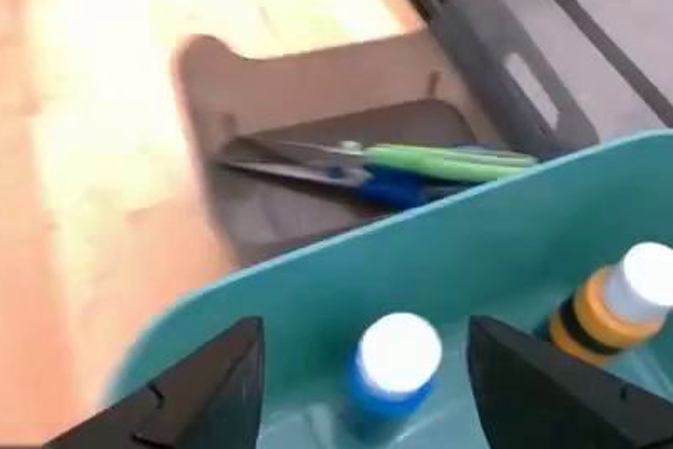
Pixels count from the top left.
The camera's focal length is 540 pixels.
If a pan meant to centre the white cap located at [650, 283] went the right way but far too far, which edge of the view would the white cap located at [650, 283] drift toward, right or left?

Left

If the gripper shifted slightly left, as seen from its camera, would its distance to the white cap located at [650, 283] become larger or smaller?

Larger

